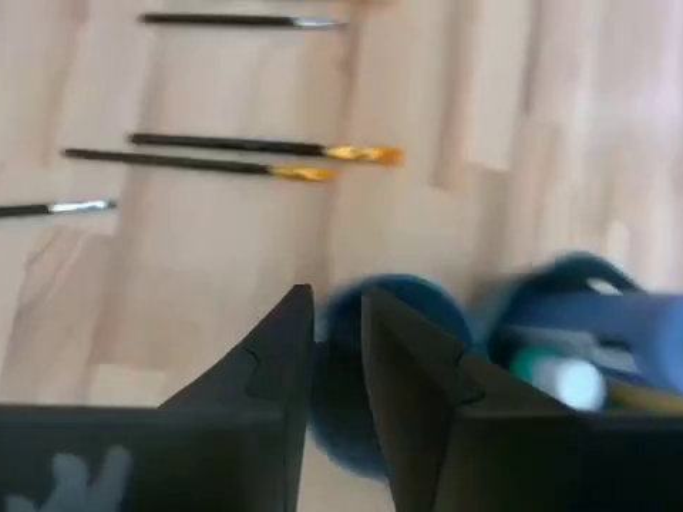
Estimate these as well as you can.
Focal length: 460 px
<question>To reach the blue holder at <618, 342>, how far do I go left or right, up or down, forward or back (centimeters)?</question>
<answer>right: 14.8 centimeters, down: 6.3 centimeters, forward: 10.3 centimeters</answer>
